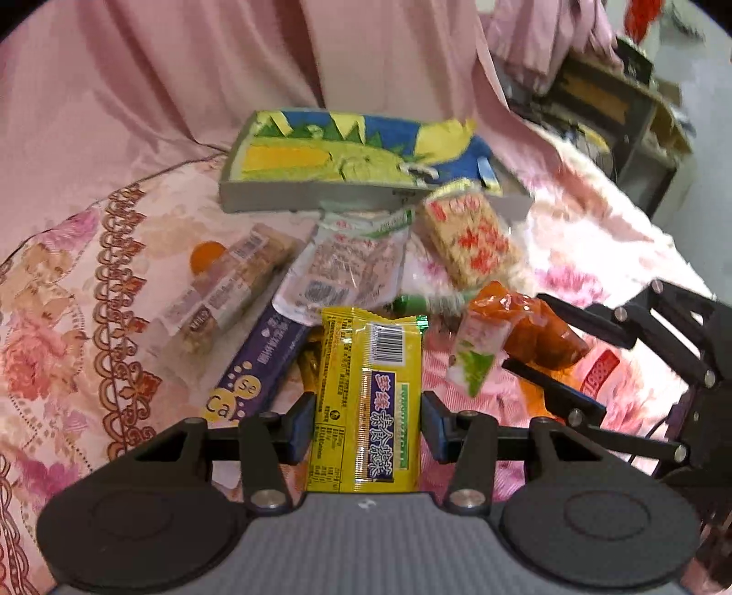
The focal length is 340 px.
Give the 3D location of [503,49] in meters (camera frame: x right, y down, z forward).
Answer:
(0.340, -0.671, 0.597)

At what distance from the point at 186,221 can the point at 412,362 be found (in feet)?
0.887

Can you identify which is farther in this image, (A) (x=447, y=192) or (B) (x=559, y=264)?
(B) (x=559, y=264)

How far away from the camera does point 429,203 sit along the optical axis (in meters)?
0.305

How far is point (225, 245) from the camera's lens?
0.281 meters

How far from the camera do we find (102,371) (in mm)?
179

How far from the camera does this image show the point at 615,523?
4.1 cm

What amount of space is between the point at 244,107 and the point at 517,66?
69.8cm

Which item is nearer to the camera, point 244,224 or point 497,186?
point 244,224

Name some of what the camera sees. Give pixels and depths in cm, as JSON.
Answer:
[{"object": "yellow snack packet", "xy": [371, 366], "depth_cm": 15.1}, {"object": "purple box", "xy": [261, 366], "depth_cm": 20.2}, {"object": "red-patterned pack", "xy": [471, 238], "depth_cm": 29.9}, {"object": "white pouch", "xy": [348, 270], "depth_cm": 27.0}, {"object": "dark shelf", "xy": [618, 115], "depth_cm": 57.3}, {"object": "orange packet", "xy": [517, 316], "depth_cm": 14.1}]

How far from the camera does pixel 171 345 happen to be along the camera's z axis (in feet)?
0.609

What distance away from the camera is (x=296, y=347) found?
21.6 cm

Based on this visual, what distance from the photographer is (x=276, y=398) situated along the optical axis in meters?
0.203

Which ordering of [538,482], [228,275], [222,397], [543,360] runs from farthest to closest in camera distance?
[228,275] → [222,397] → [543,360] → [538,482]

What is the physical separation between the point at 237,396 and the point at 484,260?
0.770 feet

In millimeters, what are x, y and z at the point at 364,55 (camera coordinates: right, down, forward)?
(-6, -395, 398)

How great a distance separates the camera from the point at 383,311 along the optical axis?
0.782 ft

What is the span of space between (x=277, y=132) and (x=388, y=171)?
0.194 metres
